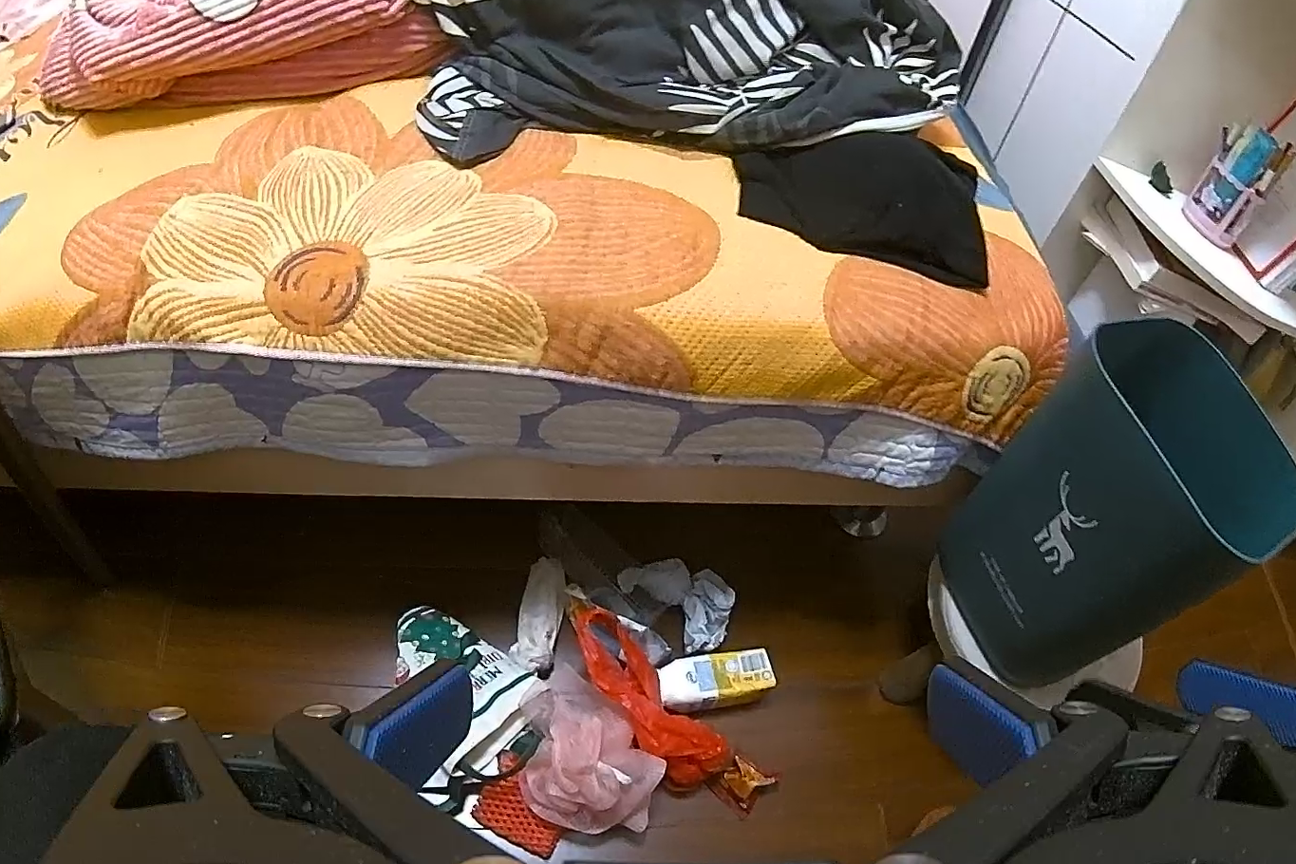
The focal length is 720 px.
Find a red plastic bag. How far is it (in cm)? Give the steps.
Position in the image: (690, 747)
Edge pixels: (581, 604), (707, 777)
Size in the image = √((707 − 581)² + (777 − 604)²) = 214 px
True size ≈ 20.5 cm
Distance from the camera = focal length × true size / size in the image = 720 × 20.5 / 214 = 69.0 cm
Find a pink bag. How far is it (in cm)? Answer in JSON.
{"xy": [591, 781], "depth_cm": 56.6}
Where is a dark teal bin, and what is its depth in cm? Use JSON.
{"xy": [1149, 481], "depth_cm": 42.5}
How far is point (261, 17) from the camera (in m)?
0.450
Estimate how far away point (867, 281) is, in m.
0.543
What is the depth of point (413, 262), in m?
0.456
